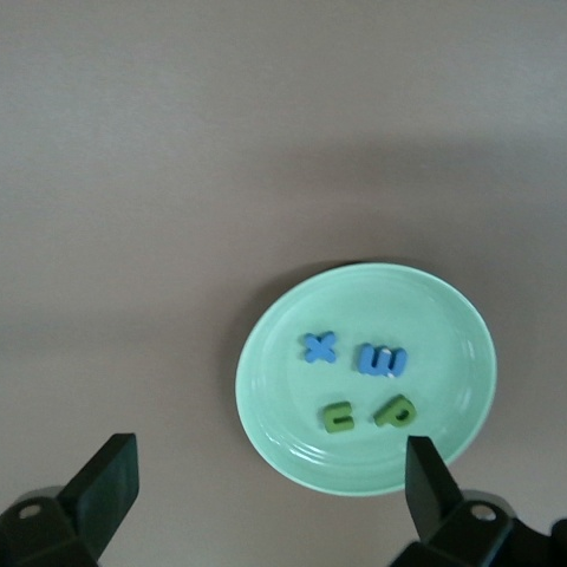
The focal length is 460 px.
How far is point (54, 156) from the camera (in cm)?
30.8
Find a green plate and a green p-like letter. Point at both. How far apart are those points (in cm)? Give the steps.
Green plate: pixel (392, 306), depth ≈ 35.5 cm
Green p-like letter: pixel (399, 412), depth ≈ 38.5 cm
Difference across the image ≈ 9.2 cm
Depth difference = 38.5 − 35.5 = 3.0 cm
Straight-line distance = √(difference across the image² + depth difference²) = √(9.2² + 3.0²) = 9.7 cm
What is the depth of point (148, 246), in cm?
33.2
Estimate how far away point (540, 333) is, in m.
0.38
